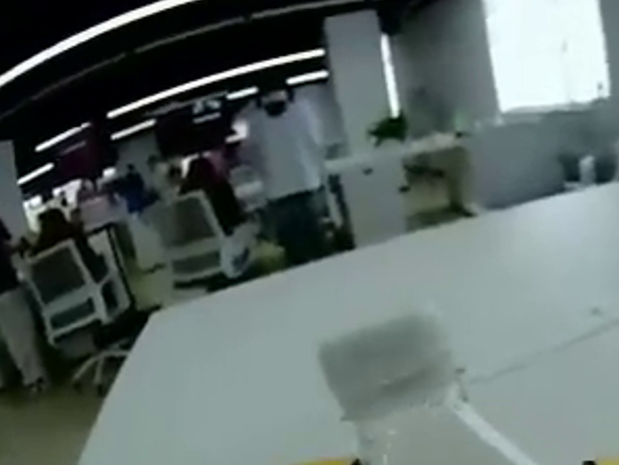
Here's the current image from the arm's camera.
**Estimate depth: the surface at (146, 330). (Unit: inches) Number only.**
35.2

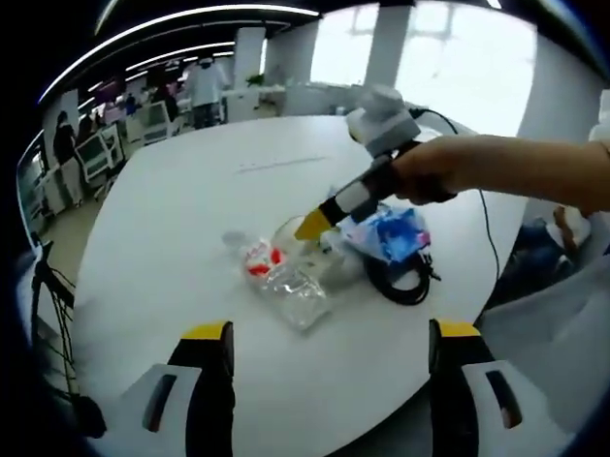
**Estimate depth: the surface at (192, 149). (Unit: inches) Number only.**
25.4

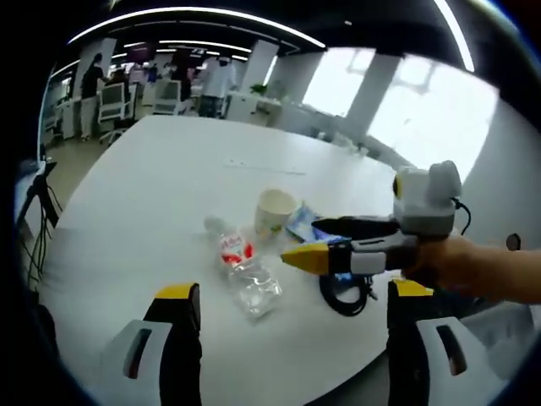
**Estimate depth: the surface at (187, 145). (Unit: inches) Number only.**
20.7

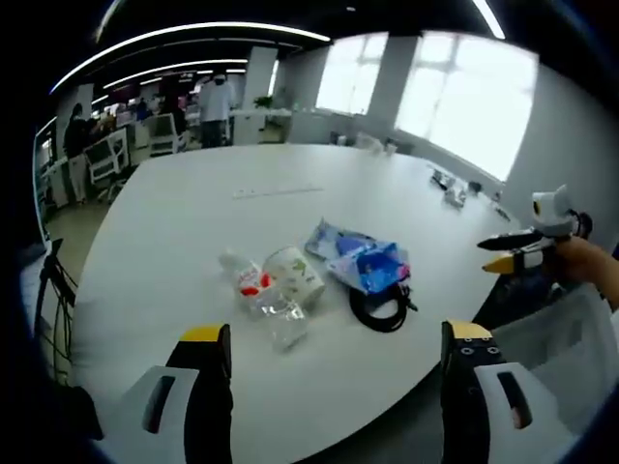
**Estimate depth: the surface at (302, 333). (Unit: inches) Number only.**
10.2

